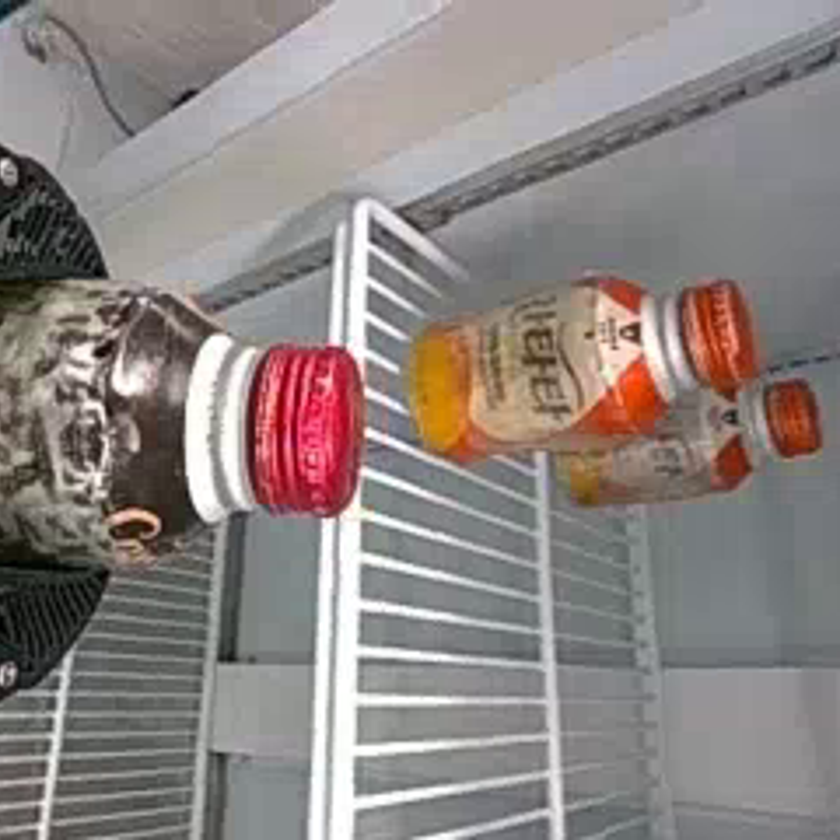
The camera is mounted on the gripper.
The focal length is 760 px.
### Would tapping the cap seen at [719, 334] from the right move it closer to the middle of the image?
yes

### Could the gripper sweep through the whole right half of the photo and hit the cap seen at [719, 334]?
yes

